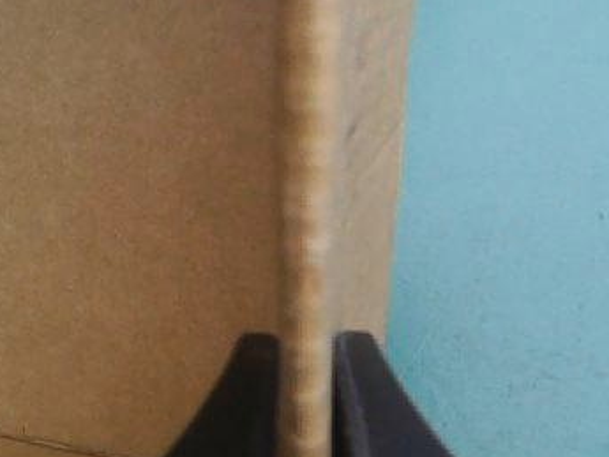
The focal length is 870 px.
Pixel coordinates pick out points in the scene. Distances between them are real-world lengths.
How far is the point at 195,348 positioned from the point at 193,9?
71 millimetres

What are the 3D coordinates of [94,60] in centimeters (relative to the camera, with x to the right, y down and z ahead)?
(-4.2, -3.3, 17.1)

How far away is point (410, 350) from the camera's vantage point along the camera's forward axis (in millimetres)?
377

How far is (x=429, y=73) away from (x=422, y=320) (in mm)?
121

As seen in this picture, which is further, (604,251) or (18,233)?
(604,251)

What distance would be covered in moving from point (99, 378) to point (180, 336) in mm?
21

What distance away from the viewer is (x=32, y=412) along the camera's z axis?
0.640 feet

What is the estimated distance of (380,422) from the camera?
0.095 metres

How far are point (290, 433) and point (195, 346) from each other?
3.78 inches

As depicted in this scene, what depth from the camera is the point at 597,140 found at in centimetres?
39.9

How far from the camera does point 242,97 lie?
170 mm

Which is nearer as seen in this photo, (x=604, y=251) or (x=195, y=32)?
(x=195, y=32)

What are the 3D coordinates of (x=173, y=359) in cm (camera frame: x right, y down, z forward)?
(-2.8, 2.8, 18.9)

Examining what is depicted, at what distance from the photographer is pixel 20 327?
0.620 feet

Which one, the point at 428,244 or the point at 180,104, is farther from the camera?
the point at 428,244

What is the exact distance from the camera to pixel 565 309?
1.235ft

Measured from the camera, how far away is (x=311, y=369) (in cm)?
9.4

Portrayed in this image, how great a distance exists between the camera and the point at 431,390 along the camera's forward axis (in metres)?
0.371

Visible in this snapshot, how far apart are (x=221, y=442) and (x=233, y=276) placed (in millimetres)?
92

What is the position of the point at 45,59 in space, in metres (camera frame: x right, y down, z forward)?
(-0.052, -0.034, 0.172)
